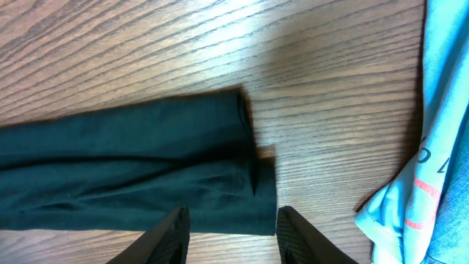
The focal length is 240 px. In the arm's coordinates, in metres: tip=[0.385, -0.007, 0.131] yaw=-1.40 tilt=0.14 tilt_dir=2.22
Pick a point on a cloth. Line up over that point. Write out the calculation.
Cloth: pixel (394, 219)
Spot straight below the gripper: (252, 97)
Offset right in the image ≈ 0.145 m
Offset up in the image ≈ -0.110 m
Image right, in the arm's axes = (cos(yaw), sin(yaw)) = (cos(-1.40), sin(-1.40)) = (0.170, -0.985)
Image up, in the arm's axes = (-sin(yaw), cos(yaw)) = (0.985, 0.170)
Move = offset right × image right + offset up × image up = 0.145 × (0.170, -0.985) + (-0.110) × (0.985, 0.170) = (-0.084, -0.162) m
Goal = tip + move = (0.385, -0.007) + (-0.084, -0.162) = (0.301, -0.169) m
Distance to move = √((-0.084)² + (-0.162)²) = 0.182 m
Already lined up (within 0.02 m)? 0.182 ≥ 0.02, so no
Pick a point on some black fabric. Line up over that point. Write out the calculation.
Black fabric: pixel (101, 168)
Spot straight below the gripper: (252, 97)
Offset right in the image ≈ -0.169 m
Offset up in the image ≈ -0.091 m
Image right, in the arm's axes = (cos(yaw), sin(yaw)) = (cos(-1.40), sin(-1.40)) = (0.170, -0.985)
Image up, in the arm's axes = (-sin(yaw), cos(yaw)) = (0.985, 0.170)
Move = offset right × image right + offset up × image up = -0.169 × (0.170, -0.985) + (-0.091) × (0.985, 0.170) = (-0.118, 0.151) m
Goal = tip + move = (0.385, -0.007) + (-0.118, 0.151) = (0.267, 0.144) m
Distance to move = √((-0.118)² + 0.151²) = 0.192 m
Already lined up (within 0.02 m)? 0.192 ≥ 0.02, so no
